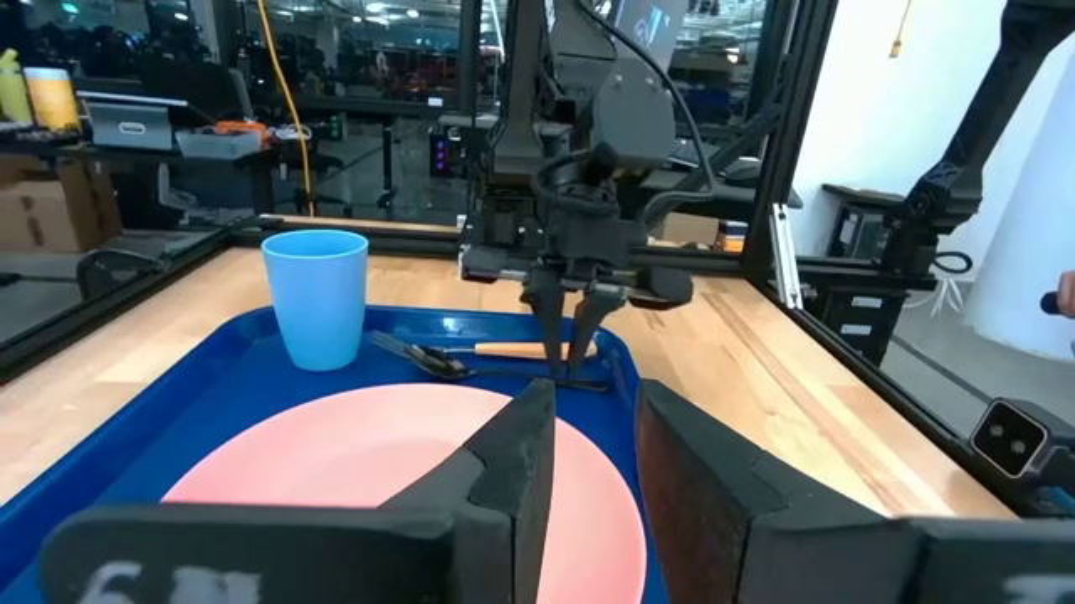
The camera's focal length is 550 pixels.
[request] Which side of the thin handle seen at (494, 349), left or right from the camera's view, can a gripper come in from sideways with no risk of bumping the cup?
[reply] Right
[request] With the origin at the thin handle and x increasing to the left in the image, is the cup's x coordinate positive or negative?
[reply] Positive
